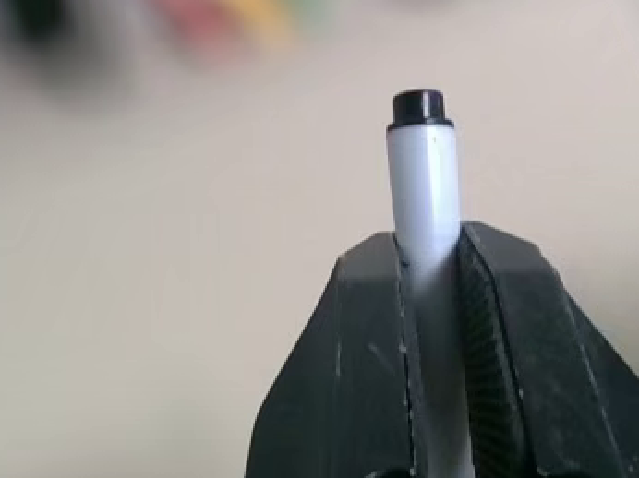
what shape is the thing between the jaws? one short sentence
it's a long, thin cylinder.
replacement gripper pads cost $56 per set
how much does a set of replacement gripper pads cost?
$56 per set
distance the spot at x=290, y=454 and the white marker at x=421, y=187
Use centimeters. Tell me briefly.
4.2 centimeters or so.
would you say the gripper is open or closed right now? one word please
closed
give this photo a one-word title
grasped
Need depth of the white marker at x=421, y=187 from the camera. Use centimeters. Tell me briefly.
Roughly 9.3 centimeters.
